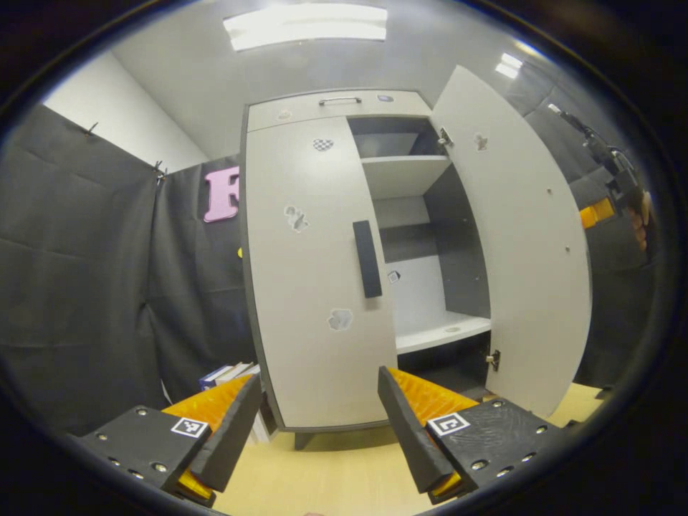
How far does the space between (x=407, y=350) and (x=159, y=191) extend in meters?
1.492

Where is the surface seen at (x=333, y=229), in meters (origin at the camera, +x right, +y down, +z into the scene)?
(-0.020, -0.062, 0.441)

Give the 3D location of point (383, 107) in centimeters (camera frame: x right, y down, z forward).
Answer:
(12.3, -47.3, 50.1)

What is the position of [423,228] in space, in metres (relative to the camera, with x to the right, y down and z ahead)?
(0.277, -0.116, 0.759)

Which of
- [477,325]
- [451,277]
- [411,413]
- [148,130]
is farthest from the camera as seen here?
[148,130]

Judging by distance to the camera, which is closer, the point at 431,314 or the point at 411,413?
the point at 411,413

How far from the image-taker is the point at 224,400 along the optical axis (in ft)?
0.305

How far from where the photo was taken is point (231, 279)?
965 millimetres

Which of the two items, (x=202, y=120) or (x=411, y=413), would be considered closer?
(x=411, y=413)

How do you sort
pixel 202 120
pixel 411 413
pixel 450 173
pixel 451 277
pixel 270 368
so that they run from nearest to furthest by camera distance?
pixel 411 413 < pixel 270 368 < pixel 450 173 < pixel 451 277 < pixel 202 120

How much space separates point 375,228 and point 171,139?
2451mm

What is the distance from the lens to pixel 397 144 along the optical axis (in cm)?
65.8

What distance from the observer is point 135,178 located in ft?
2.552

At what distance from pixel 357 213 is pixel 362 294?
17.9cm

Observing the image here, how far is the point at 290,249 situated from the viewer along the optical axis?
436mm

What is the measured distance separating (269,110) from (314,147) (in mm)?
235

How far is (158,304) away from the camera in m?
0.844

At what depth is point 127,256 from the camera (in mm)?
710

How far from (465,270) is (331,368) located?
17.85 inches

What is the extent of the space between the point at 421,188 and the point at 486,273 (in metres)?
0.375

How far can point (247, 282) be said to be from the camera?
426 mm

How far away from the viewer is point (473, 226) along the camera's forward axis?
0.499 m

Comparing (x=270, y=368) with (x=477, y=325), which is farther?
(x=477, y=325)
